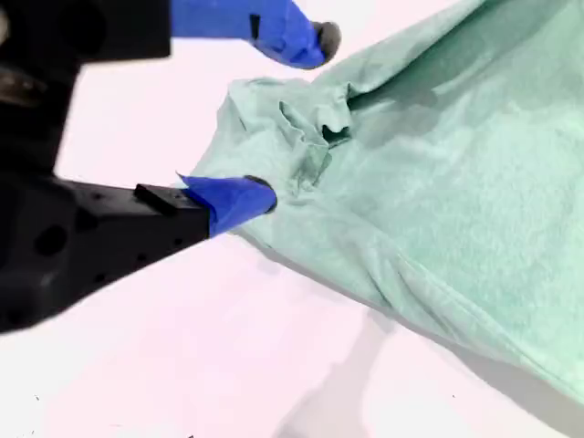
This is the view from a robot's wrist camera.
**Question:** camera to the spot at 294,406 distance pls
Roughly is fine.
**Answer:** 0.19 metres.

